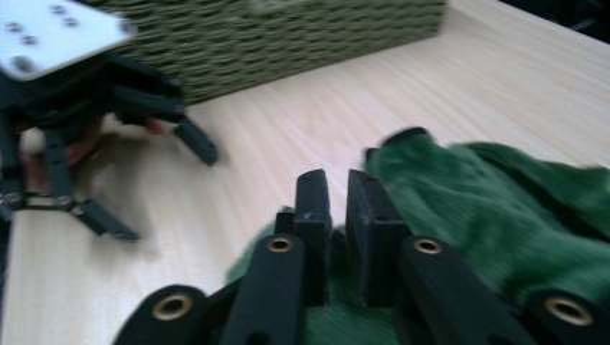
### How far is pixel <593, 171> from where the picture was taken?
~19.5 cm

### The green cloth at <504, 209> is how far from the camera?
~16.3 cm

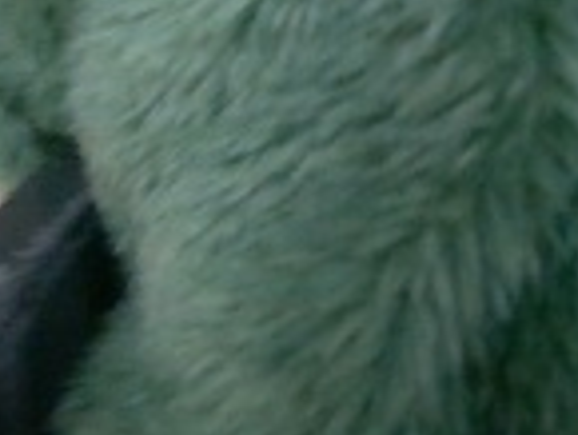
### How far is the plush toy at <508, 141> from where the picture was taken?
~7.1 cm

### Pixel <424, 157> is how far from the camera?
~7.2 cm

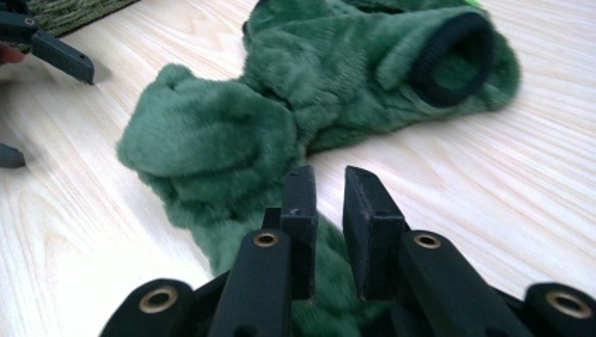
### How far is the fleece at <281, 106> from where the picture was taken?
~15.3 cm

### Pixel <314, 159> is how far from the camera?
~18.4 cm

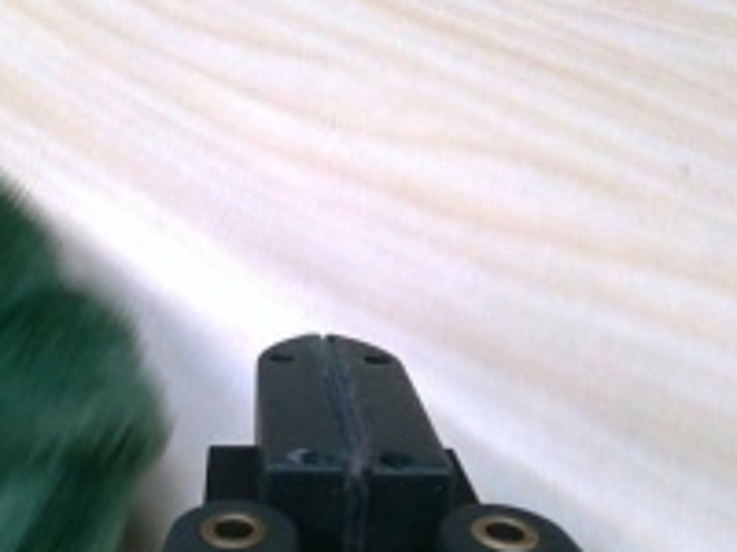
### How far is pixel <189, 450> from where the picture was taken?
~15.0 cm

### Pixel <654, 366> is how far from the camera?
~16.5 cm

